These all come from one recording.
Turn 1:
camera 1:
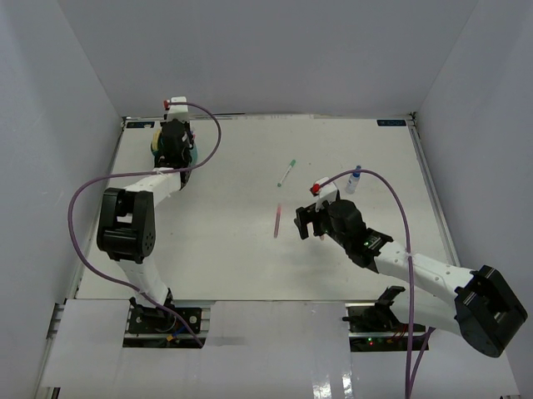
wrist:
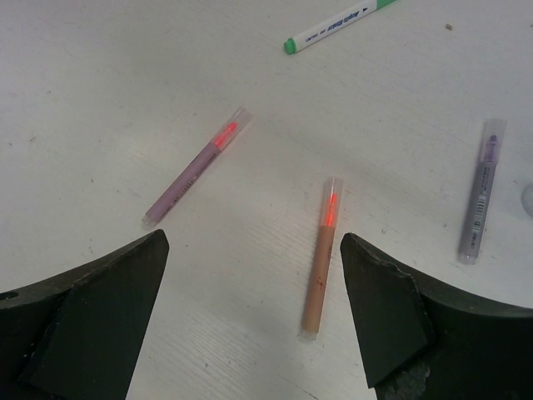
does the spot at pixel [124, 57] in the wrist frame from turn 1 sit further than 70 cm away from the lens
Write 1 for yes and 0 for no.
0

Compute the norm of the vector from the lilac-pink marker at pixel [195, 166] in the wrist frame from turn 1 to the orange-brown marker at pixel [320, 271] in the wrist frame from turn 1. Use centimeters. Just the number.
12.4

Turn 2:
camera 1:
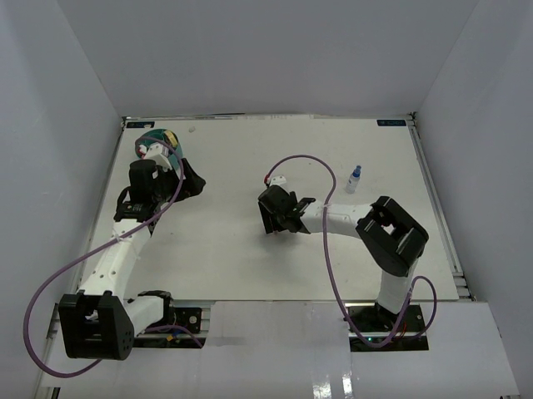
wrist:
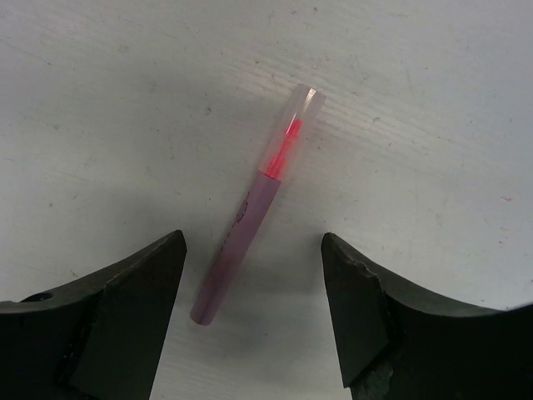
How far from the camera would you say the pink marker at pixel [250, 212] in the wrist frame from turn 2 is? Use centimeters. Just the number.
14.2

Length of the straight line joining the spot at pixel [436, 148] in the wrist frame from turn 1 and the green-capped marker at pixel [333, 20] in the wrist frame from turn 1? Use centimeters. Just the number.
14.2

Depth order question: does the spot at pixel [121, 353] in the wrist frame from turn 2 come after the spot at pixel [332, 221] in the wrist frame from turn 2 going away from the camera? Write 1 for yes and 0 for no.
0

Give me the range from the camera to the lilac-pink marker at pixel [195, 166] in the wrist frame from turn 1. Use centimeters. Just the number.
25.5

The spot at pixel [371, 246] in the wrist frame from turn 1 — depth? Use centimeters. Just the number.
12.8

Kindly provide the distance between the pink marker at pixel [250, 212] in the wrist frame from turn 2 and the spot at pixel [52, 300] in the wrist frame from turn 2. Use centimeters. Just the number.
8.3

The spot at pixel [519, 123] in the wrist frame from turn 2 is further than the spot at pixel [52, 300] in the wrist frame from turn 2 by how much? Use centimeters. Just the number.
7.1

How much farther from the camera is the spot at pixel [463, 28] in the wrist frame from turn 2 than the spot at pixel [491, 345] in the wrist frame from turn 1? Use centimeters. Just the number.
8.0

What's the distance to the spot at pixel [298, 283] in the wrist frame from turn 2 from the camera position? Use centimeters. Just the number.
15.8

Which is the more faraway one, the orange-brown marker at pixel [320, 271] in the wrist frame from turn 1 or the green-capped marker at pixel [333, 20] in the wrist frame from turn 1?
green-capped marker

